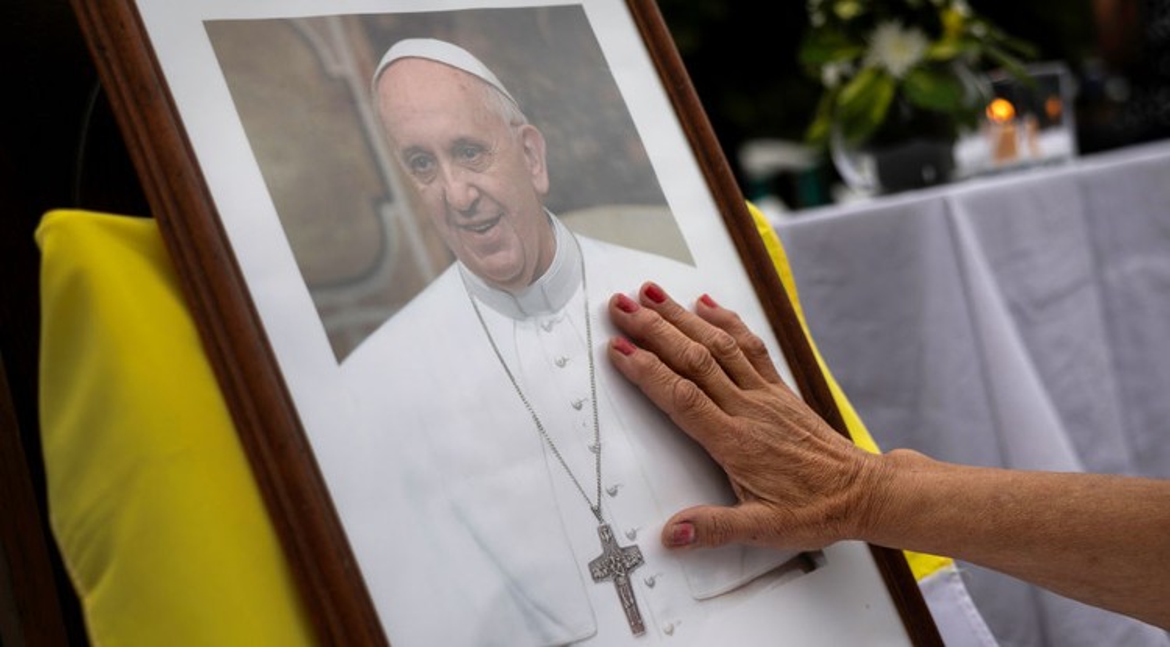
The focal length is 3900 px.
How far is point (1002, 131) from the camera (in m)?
3.569
